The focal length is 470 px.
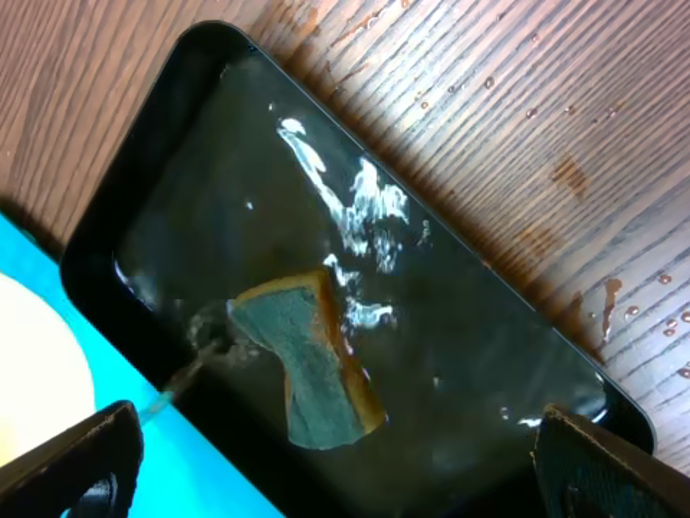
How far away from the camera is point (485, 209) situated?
222 millimetres

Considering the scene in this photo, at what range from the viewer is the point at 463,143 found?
0.22 meters

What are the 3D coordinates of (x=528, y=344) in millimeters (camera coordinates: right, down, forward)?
(90, 42, 231)

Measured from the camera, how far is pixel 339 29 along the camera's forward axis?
0.22m

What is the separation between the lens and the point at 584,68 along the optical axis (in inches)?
7.62

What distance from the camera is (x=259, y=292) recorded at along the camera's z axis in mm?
248

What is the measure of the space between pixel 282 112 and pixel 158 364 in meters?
0.17

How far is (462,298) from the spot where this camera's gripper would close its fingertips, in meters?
0.15

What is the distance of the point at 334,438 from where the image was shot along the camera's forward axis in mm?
254

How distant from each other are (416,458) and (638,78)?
0.719 ft

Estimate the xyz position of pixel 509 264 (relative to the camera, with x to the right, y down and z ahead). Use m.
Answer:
(0.079, 0.002, 0.226)

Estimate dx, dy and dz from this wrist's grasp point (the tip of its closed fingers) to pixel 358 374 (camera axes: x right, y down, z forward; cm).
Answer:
(0.9, 2.9, 16.4)

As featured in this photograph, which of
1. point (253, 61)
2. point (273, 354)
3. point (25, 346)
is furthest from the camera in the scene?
point (273, 354)

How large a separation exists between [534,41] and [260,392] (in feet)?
0.78

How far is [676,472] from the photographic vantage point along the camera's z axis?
6.6cm

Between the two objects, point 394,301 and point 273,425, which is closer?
point 394,301

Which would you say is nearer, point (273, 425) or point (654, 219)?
point (654, 219)

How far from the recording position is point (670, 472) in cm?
6.6

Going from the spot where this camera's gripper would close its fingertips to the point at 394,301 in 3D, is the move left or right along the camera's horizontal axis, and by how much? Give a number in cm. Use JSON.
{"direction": "right", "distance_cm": 2.8}

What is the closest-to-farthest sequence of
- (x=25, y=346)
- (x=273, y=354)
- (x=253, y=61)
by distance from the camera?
(x=25, y=346)
(x=253, y=61)
(x=273, y=354)

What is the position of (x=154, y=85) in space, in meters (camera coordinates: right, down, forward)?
(-0.086, -0.078, 0.208)

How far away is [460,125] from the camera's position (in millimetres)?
215

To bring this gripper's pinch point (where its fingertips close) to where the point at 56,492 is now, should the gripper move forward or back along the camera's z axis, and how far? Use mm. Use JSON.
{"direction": "back", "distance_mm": 28}

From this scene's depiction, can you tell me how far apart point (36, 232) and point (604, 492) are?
14.25 inches

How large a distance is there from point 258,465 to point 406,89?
0.742 ft

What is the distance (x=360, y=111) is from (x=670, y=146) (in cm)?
13.4

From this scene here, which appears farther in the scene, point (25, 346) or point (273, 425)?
point (273, 425)
